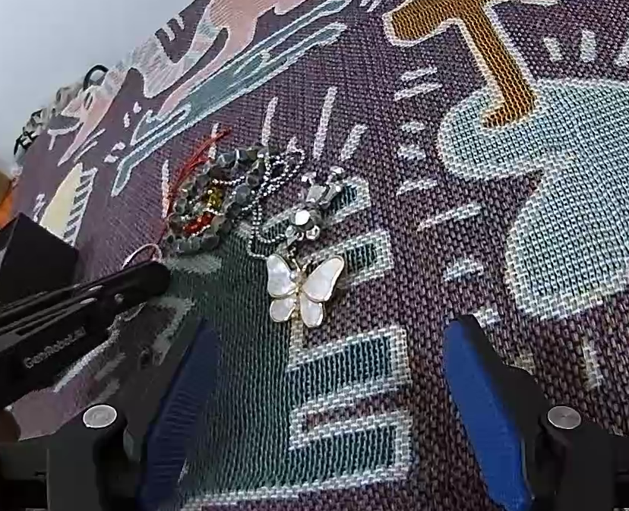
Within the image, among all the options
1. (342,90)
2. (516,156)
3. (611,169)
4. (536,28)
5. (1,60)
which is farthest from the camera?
(1,60)

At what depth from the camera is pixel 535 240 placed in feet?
0.492

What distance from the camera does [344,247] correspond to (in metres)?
0.197

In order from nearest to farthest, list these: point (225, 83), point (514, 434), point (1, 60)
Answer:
point (514, 434), point (225, 83), point (1, 60)

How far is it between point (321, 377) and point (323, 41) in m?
0.221

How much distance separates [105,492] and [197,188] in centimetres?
22.4

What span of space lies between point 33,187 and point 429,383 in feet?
1.758

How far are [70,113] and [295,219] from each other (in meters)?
0.464

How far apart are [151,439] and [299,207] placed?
15.9 cm

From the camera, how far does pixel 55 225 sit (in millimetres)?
403

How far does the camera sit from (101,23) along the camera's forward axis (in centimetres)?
158.6

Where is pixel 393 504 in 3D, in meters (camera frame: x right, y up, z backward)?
(0.024, -0.080, -0.133)

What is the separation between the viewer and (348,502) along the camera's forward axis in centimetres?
14.1

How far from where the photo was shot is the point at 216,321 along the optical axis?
0.216m

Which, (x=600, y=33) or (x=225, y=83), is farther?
(x=225, y=83)

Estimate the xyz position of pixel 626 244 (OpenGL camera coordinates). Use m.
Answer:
(0.102, 0.001, -0.129)

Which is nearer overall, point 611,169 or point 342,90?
point 611,169

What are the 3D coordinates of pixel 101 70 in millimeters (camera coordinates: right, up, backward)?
(-908, 759, -1714)

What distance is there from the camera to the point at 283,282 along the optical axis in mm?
198

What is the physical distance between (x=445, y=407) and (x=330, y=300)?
6.7cm

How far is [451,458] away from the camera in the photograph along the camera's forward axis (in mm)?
131

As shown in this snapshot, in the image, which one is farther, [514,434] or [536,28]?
[536,28]

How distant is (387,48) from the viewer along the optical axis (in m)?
0.249
